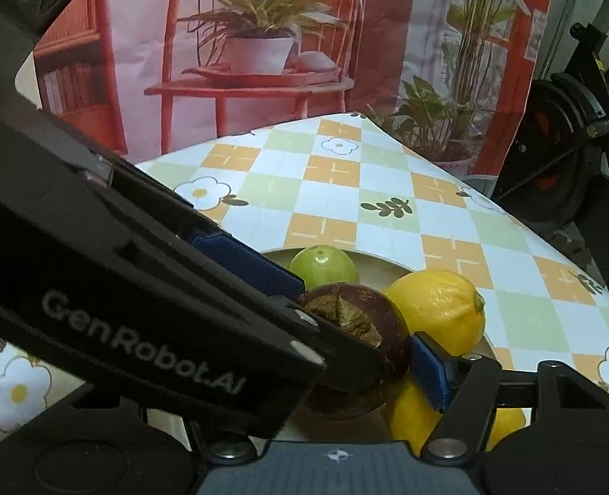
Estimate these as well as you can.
Checking pixel (x=411, y=125) against pixel (x=119, y=117), the one with less depth is pixel (x=119, y=117).
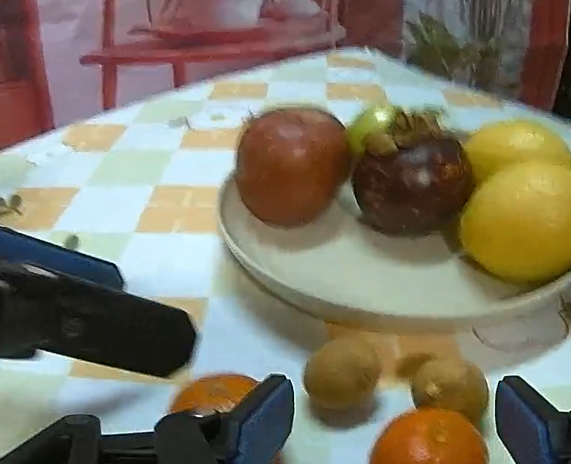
Checking pixel (x=61, y=365) against pixel (x=234, y=220), the one with less depth is pixel (x=61, y=365).
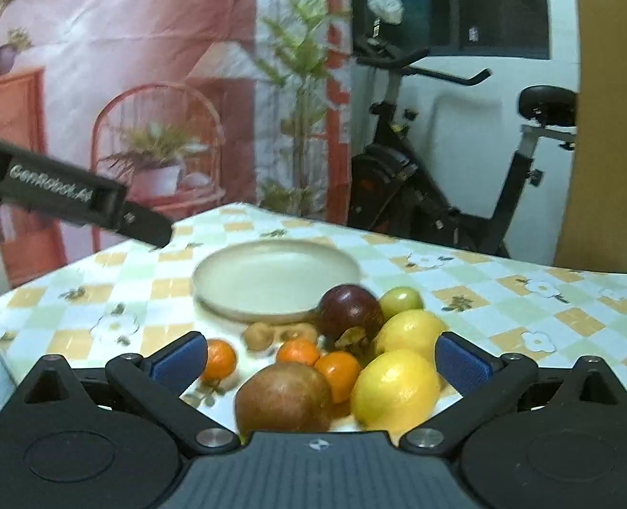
Checking pixel (x=520, y=327) against pixel (x=289, y=372), the one with less depth is pixel (x=289, y=372).
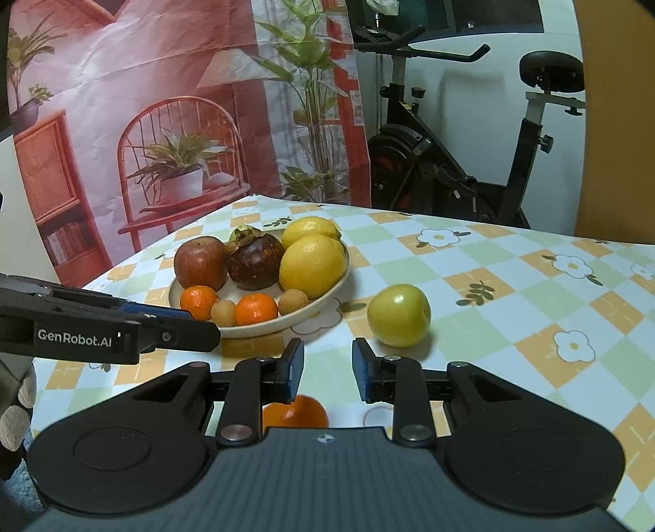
Checking pixel (x=552, y=251) against pixel (x=495, y=384), the one with less depth is pixel (x=495, y=384).
